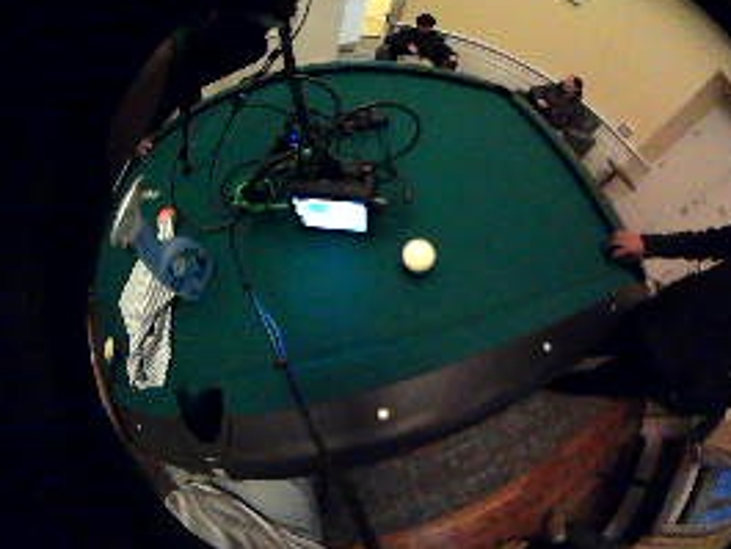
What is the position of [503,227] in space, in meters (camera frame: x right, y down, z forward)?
(0.282, -0.101, 0.402)

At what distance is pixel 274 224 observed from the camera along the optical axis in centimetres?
39.1

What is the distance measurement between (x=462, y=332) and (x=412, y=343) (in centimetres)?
7.4

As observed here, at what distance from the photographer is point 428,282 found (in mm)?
354

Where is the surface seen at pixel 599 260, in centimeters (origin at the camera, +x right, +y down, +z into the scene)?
(62.5, -3.9, 37.6)

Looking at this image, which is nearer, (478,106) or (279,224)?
(279,224)

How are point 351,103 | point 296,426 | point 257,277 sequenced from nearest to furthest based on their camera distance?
point 296,426 → point 257,277 → point 351,103

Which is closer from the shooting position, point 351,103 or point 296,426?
point 296,426

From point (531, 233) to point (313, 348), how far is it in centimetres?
48.8

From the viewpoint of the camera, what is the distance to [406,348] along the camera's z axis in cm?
28.4

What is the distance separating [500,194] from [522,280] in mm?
221

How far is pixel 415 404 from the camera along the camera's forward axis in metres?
0.25

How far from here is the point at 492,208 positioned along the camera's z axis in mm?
421

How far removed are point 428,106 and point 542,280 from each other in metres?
0.65

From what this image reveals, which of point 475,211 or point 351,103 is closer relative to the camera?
point 475,211

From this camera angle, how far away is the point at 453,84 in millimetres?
719

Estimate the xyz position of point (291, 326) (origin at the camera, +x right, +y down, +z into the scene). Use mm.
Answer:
(-113, 75, 324)

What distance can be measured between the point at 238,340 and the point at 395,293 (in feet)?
0.85

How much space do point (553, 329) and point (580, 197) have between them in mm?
558

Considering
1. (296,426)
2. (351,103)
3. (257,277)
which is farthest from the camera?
(351,103)

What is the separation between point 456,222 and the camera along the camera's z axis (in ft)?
1.32

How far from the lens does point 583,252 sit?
0.38 m

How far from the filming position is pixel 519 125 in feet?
2.02
